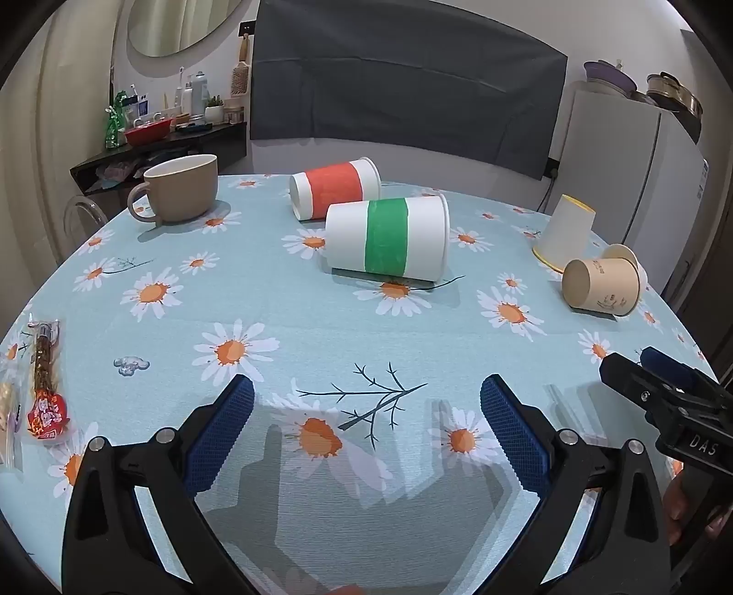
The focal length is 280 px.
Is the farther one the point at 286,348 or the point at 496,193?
the point at 496,193

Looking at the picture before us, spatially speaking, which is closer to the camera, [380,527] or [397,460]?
[380,527]

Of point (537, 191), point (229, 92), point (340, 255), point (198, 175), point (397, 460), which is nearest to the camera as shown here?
point (397, 460)

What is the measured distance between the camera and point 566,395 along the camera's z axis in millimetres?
155

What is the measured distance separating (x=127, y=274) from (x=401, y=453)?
27.3 centimetres

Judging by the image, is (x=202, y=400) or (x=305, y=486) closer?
(x=305, y=486)

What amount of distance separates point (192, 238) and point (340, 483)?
27.2 cm

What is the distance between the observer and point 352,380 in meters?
0.155

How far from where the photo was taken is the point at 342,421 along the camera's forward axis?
0.134m

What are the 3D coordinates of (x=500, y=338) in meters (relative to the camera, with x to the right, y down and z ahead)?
(0.103, 0.030, 0.196)

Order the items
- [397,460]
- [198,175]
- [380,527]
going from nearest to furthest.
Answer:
[380,527], [397,460], [198,175]

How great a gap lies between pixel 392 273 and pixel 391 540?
0.593 ft

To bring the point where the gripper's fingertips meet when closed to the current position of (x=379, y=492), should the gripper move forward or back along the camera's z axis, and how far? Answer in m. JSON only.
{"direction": "back", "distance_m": 0.024}

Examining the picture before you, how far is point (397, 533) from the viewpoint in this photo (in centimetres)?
9.0

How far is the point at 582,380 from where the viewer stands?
0.167 m

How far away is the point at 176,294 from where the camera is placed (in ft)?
0.617

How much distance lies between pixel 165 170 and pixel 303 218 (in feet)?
0.706

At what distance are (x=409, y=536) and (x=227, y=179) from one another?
0.533 meters

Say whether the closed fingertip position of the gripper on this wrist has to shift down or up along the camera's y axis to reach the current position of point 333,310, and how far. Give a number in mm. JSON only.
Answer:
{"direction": "up", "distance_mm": 26}

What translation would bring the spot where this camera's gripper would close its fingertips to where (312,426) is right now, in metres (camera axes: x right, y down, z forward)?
(-0.026, 0.029, -0.001)

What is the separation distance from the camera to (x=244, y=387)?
0.333ft

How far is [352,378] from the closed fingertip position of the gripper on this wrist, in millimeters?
29

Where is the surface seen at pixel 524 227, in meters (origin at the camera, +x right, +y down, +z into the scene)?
(0.267, -0.119, 0.412)

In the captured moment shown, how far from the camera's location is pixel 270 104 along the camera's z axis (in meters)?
0.775

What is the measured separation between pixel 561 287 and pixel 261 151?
1.012m

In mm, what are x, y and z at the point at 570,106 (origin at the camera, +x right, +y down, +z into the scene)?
(844, -792, 721)

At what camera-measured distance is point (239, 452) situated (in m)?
0.111
